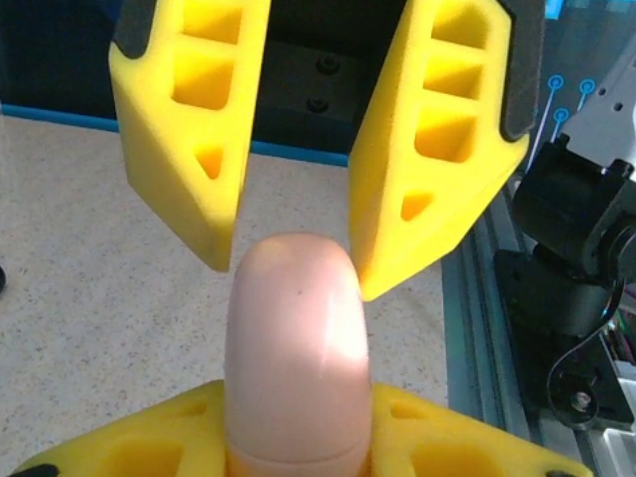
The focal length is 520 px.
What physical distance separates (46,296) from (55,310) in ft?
0.07

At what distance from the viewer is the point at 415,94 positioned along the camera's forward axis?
0.09m

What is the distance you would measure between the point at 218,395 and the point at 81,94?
79.3cm

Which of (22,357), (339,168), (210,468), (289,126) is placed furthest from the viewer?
(289,126)

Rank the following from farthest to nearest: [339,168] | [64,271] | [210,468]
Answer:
[339,168] > [64,271] > [210,468]

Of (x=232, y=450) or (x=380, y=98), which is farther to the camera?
(x=380, y=98)

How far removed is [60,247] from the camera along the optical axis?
0.47 m

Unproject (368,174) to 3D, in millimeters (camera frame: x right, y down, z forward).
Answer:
(10, -13, 106)

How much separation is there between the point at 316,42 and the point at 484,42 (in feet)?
0.18

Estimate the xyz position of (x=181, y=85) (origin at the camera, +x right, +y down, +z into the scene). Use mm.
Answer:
(-25, -28, 92)

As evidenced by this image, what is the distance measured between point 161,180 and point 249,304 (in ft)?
0.11

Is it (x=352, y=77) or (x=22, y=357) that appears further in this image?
(x=22, y=357)

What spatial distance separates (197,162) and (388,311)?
370 mm

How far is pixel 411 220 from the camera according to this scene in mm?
88

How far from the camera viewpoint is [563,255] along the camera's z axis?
1.200 feet

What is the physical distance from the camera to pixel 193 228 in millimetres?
89

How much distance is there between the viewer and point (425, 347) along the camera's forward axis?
407 millimetres

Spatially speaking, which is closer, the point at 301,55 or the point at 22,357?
the point at 301,55

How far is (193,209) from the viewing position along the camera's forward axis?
0.09 metres

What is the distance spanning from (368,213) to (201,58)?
0.04 m

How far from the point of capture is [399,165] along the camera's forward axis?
0.09m

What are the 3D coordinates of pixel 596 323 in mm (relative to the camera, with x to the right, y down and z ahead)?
(211, 64, 405)

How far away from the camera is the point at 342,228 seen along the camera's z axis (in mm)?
546
